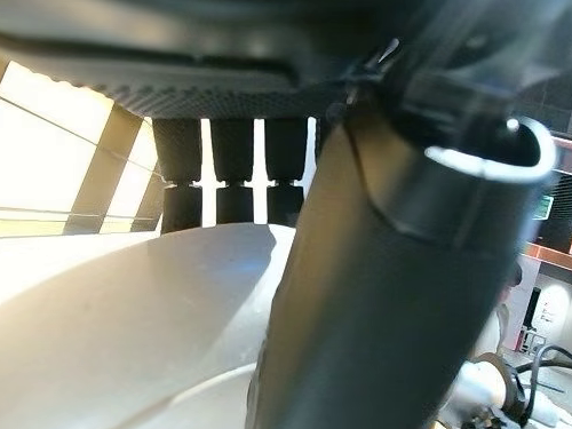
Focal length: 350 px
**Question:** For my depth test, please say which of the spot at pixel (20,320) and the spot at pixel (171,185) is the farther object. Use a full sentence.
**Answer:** Of the spot at pixel (20,320) and the spot at pixel (171,185), the more distant from the viewpoint is the spot at pixel (171,185).

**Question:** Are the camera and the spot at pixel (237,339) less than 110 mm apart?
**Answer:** Yes.

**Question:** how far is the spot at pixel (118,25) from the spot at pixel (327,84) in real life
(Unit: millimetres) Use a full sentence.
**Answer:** The straight-line distance between the spot at pixel (327,84) and the spot at pixel (118,25) is 34 mm.

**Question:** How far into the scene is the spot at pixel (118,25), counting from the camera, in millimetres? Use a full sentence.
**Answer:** Seen from the camera, the spot at pixel (118,25) lies at a depth of 50 mm.

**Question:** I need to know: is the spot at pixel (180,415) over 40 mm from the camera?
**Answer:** Yes.

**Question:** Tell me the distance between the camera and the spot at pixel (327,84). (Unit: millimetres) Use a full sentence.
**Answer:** In camera coordinates, the spot at pixel (327,84) has a depth of 62 mm.

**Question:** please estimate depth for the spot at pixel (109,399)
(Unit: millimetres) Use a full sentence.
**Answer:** From where the picture was taken, the spot at pixel (109,399) is about 80 mm away.

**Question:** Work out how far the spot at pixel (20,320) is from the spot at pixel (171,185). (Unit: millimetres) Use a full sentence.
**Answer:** Measured point to point, the spot at pixel (20,320) and the spot at pixel (171,185) are 62 mm apart.

